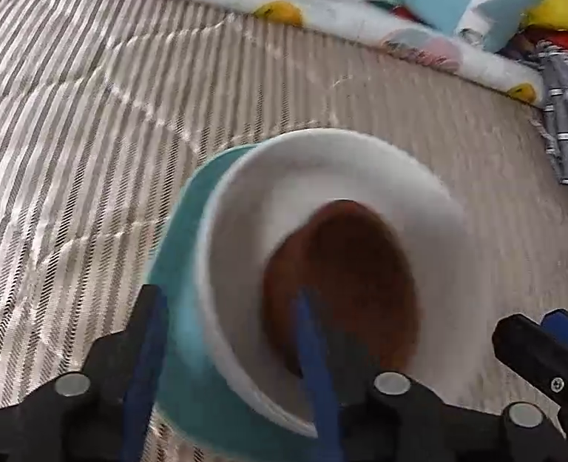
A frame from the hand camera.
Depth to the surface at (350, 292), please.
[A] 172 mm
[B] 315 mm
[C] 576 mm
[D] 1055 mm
A
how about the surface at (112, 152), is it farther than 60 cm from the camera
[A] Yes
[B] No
B
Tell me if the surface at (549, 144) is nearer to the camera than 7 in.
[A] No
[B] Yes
A
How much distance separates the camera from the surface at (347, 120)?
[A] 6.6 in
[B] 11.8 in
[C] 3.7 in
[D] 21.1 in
B
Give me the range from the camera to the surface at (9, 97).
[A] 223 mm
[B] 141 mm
A
